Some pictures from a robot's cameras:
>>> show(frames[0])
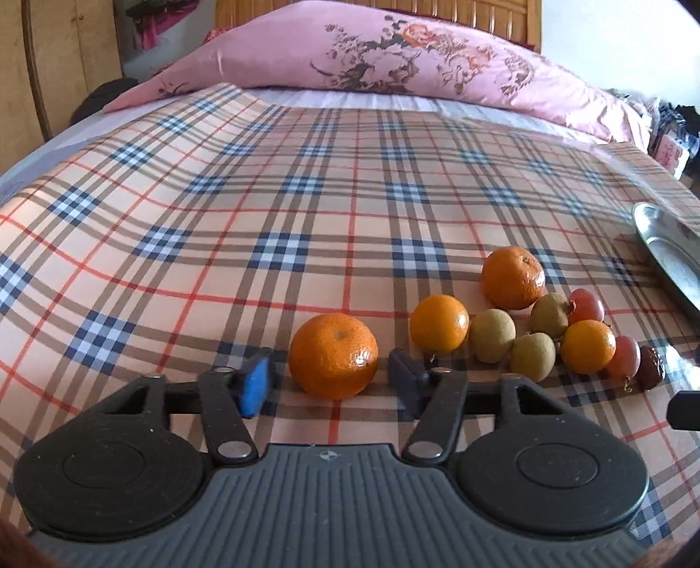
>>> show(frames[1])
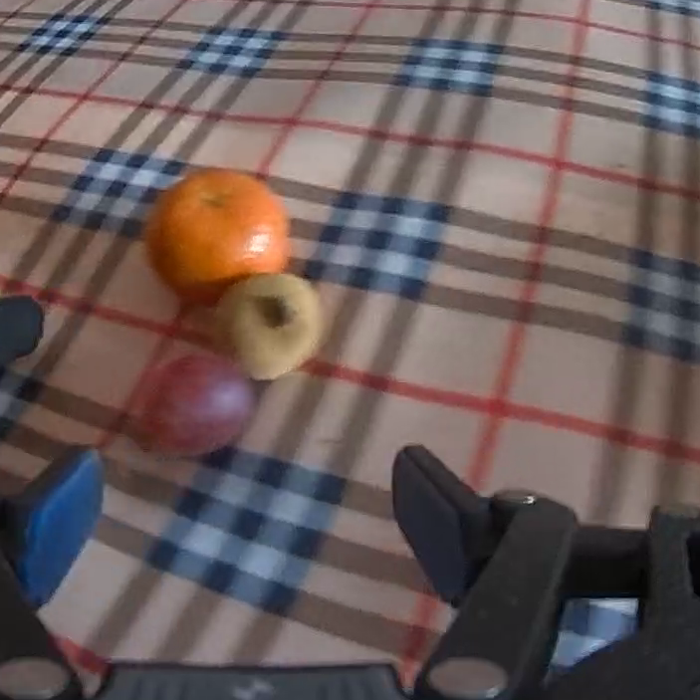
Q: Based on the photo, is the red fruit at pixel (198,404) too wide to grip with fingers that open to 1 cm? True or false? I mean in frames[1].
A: true
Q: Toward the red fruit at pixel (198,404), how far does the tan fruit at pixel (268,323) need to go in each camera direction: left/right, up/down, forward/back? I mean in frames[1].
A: left by 1.8 cm, down by 2.0 cm, back by 1.0 cm
